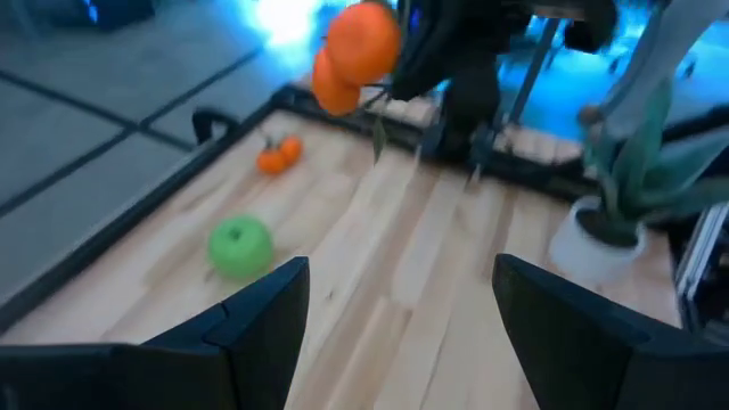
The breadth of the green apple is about 0.07 m.
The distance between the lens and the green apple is 0.44 m.
